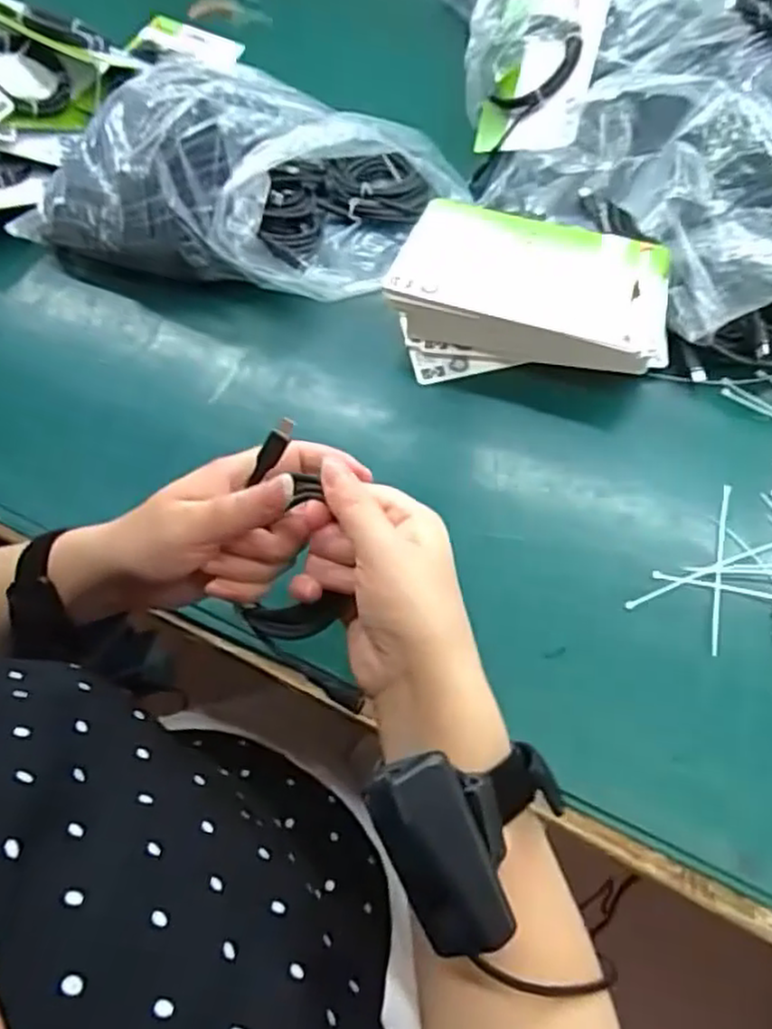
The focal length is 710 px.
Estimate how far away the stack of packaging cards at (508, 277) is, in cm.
52.7
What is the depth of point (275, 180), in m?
0.52
